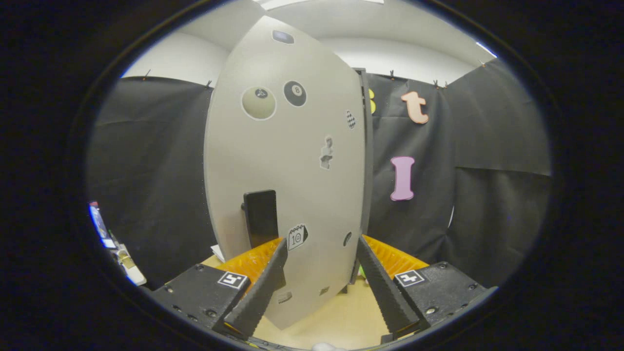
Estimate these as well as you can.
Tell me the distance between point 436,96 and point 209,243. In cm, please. 215.6 centimetres
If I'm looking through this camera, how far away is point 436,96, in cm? 75.4 centimetres
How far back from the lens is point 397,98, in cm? 83.6 centimetres
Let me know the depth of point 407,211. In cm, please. 89.1 centimetres
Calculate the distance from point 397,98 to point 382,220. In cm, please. 93.0 centimetres
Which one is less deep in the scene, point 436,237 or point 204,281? point 204,281
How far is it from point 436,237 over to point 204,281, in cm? 128.8 centimetres
